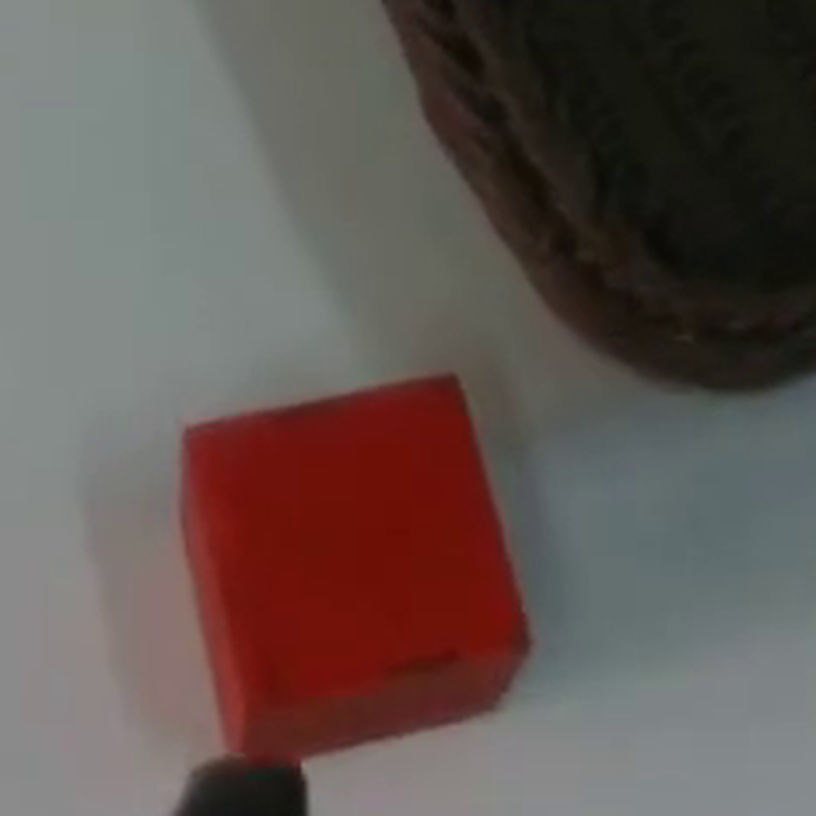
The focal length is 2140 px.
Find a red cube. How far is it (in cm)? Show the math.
Location: (344, 541)
Opposite edges: (319, 404), (387, 733)
Apparent size = √((387 − 319)² + (733 − 404)²) = 336 px
Real size ≈ 5.9 cm
Depth = focal length × real size ÷ apparent size = 2140 × 5.9 ÷ 336 = 37.6 cm
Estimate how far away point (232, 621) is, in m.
0.348
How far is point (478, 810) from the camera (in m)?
0.386
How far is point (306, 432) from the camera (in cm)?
36.1
